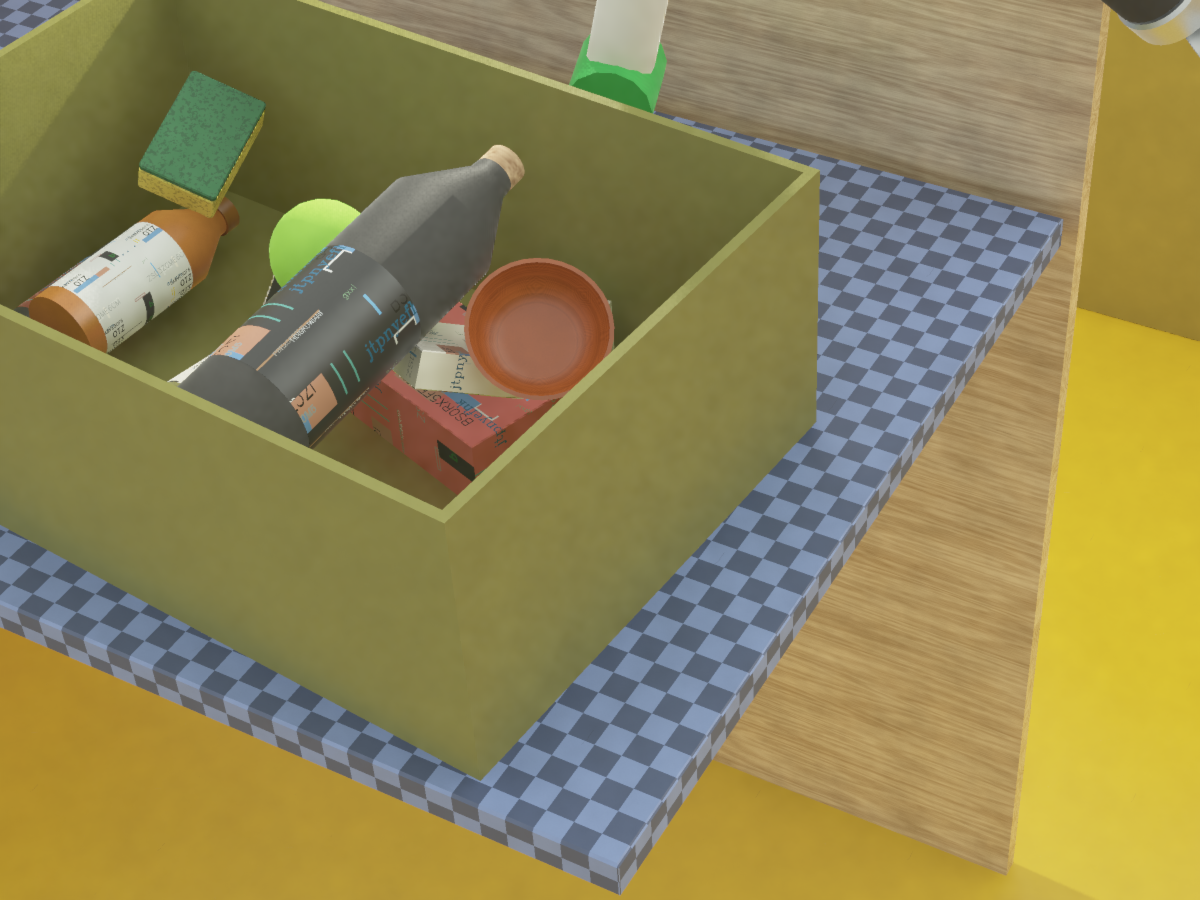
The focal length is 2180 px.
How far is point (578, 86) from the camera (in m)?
1.602
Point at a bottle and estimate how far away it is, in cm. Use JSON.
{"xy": [361, 302], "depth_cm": 138.9}
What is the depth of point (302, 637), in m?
1.378
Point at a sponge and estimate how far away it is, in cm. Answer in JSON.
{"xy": [201, 144], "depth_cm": 165.9}
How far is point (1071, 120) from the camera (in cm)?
170.8
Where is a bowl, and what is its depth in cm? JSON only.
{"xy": [538, 328], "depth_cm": 146.9}
